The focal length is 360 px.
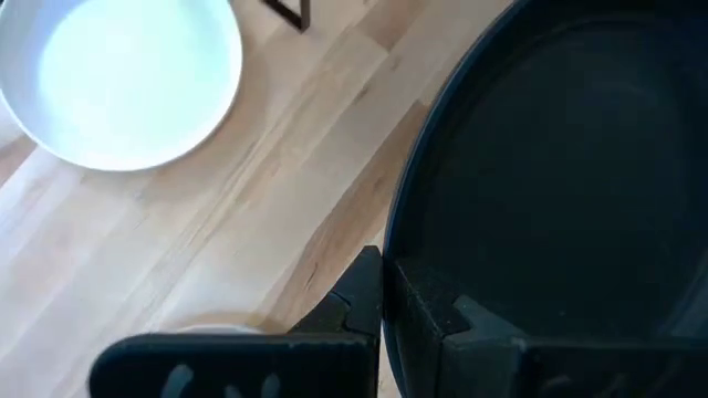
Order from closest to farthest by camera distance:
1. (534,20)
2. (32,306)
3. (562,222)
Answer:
1. (534,20)
2. (562,222)
3. (32,306)

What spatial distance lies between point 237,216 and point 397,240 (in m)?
0.231

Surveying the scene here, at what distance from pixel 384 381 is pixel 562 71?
279mm

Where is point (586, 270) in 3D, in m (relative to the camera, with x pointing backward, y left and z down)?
(-0.141, -0.092, 0.027)

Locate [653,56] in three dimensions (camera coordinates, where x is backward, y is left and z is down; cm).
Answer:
(-12.7, -10.6, -5.2)

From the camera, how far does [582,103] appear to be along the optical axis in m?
0.126

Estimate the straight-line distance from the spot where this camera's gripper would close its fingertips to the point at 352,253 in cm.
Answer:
20.5

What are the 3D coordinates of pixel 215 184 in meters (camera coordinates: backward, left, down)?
(-0.304, 0.120, -0.015)

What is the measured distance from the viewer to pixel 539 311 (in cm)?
13.7

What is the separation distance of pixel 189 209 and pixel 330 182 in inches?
4.74

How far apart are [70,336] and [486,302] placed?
1.083 ft

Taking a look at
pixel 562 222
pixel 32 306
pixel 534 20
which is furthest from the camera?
pixel 32 306

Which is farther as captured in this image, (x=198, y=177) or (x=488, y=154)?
(x=198, y=177)

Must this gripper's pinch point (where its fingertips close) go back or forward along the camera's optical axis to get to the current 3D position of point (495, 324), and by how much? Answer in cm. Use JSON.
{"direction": "back", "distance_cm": 4.7}

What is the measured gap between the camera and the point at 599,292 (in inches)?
5.67

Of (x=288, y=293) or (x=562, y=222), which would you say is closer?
(x=562, y=222)

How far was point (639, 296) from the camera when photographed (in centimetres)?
15.0

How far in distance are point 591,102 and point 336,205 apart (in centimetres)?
21.5

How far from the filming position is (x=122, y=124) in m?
0.298

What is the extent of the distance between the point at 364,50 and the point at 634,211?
0.250m

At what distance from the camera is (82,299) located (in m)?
0.290

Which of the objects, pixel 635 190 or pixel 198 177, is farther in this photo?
pixel 198 177

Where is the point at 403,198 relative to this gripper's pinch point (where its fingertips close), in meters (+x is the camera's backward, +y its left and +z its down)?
(0.007, -0.003, -0.020)

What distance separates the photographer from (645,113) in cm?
13.3

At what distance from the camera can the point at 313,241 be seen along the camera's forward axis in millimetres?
309

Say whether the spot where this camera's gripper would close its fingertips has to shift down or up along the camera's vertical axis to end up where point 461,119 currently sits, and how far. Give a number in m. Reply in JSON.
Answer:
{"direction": "up", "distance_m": 0.045}

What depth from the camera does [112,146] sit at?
0.971ft
